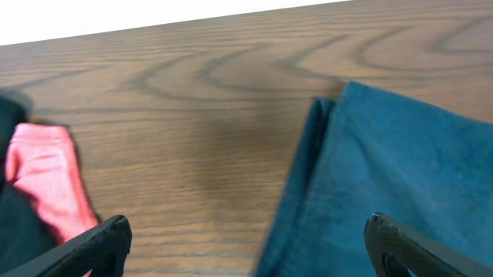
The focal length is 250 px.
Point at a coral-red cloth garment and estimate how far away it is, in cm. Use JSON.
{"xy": [41, 165], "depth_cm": 27.3}
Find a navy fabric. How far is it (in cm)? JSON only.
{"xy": [394, 157], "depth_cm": 27.0}
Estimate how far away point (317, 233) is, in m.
0.247
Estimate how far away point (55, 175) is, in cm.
26.8
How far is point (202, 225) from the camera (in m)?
0.254
